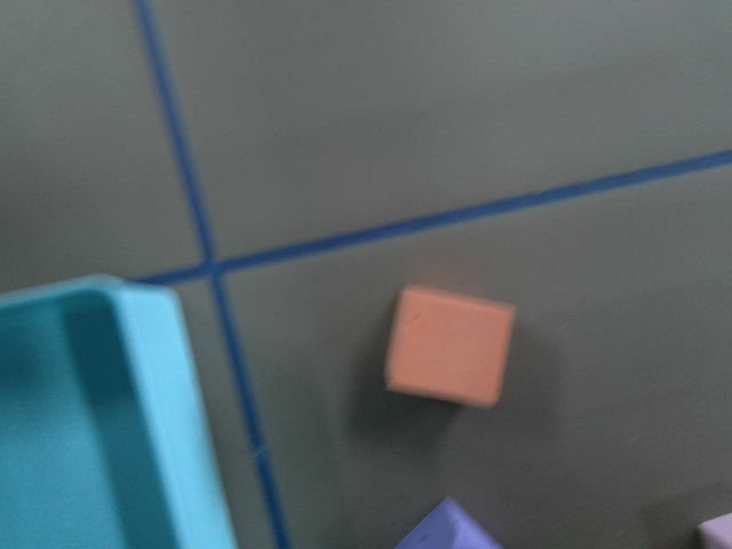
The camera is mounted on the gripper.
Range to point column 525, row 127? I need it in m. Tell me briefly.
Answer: Roughly 0.369 metres.
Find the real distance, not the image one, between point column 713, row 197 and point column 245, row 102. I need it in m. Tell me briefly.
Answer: ~0.332 metres
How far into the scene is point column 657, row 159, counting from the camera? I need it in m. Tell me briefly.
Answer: Estimated at 0.371 metres.
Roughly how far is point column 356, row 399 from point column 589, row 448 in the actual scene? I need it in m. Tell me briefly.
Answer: Around 0.168 metres, point to point.
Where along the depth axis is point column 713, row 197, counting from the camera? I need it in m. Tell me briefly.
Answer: I'd estimate 0.372 metres.
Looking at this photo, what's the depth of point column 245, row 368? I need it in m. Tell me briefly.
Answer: Roughly 0.370 metres.
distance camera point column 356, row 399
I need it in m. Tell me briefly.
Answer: The depth is 0.371 metres.
